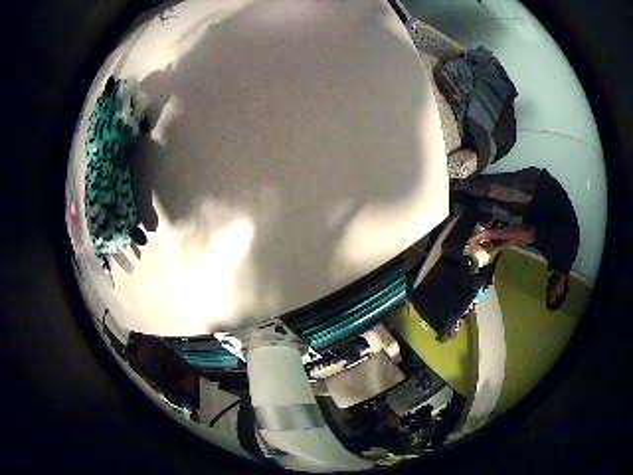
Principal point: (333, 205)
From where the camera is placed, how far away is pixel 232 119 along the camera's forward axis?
0.091 metres

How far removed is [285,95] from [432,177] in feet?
0.662

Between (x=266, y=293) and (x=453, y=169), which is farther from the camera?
(x=453, y=169)

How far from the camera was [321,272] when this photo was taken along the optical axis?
0.145m

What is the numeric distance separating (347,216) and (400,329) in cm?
118.8

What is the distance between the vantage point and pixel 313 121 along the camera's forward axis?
11.5 centimetres

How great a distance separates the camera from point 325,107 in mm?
116

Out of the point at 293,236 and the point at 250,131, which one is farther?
the point at 293,236

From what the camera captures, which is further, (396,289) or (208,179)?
(396,289)

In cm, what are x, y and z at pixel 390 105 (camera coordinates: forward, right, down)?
(13.8, 6.1, -10.5)

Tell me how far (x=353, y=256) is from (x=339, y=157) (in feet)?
0.344

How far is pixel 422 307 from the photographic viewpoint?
0.621 m

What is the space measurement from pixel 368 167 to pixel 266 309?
189 mm

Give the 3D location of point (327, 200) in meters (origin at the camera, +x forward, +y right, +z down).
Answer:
(0.133, -0.007, 0.000)

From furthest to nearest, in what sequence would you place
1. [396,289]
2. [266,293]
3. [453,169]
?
[453,169] → [396,289] → [266,293]

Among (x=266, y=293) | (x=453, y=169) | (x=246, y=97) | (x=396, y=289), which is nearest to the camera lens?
(x=246, y=97)

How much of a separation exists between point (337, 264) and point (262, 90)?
179 mm

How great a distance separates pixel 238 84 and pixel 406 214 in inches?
8.76

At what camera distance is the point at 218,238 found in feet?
0.337

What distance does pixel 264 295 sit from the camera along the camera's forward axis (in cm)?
12.6

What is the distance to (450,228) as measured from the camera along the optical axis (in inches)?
29.50

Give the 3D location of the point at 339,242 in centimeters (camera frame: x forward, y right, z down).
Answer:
(14.6, 0.5, 4.2)

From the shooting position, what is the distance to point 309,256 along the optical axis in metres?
0.137
